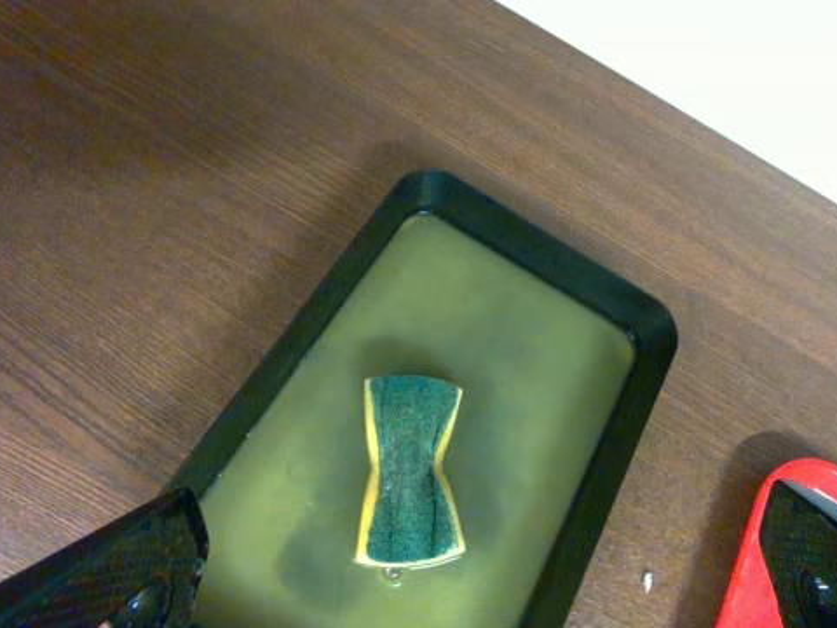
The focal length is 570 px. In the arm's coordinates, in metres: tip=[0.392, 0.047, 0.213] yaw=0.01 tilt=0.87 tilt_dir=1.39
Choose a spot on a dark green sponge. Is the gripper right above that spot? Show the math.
Dark green sponge: pixel (410, 534)
Where the gripper would land: (393, 536)
Offset right in the image ≈ 0.008 m
Offset up in the image ≈ 0.001 m
Image right, in the arm's axes = (cos(yaw), sin(yaw)) = (cos(0.01), sin(0.01)) = (1.000, 0.010)
Image up, in the arm's axes = (-sin(yaw), cos(yaw)) = (-0.010, 1.000)
Move = offset right × image right + offset up × image up = 0.008 × (1.000, 0.010) + 0.001 × (-0.010, 1.000) = (0.008, 0.001) m
Goal = tip + move = (0.392, 0.047) + (0.008, 0.001) = (0.400, 0.048) m
Distance to move = √(0.008² + 0.001²) = 0.008 m
Lined up (within 0.02 m)? 0.008 < 0.02, so yes
